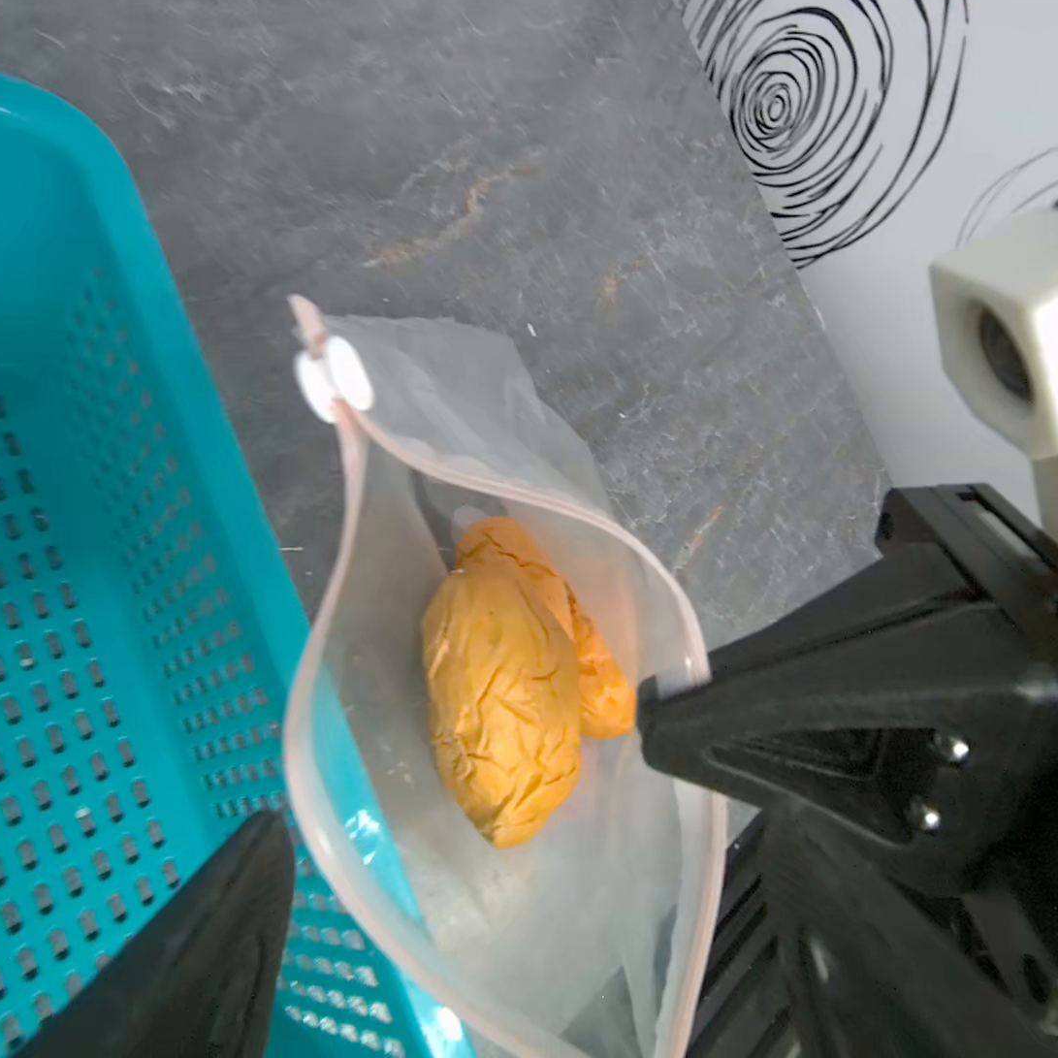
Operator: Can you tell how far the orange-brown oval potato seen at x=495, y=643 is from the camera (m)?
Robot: Approx. 0.221 meters
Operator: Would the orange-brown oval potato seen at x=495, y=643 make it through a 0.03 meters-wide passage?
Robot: No
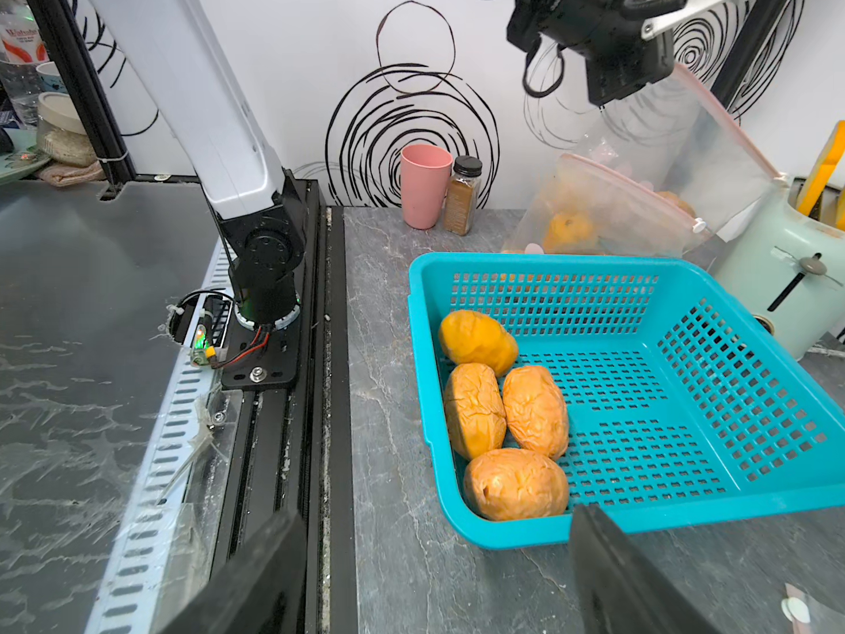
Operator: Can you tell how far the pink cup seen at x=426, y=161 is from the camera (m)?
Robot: Approx. 0.605 meters
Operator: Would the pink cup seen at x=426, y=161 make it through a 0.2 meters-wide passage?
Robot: Yes
